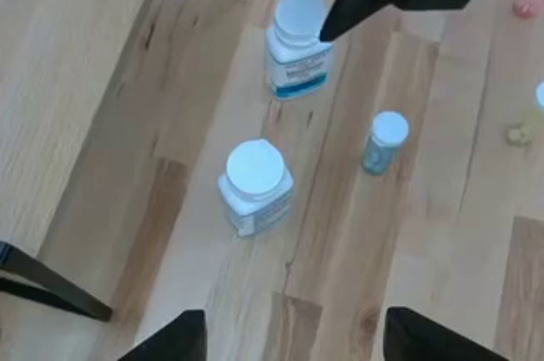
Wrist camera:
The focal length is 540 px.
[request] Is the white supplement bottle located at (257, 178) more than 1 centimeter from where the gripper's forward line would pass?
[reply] yes
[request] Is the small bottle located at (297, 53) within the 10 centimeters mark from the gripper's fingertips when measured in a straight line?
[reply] no
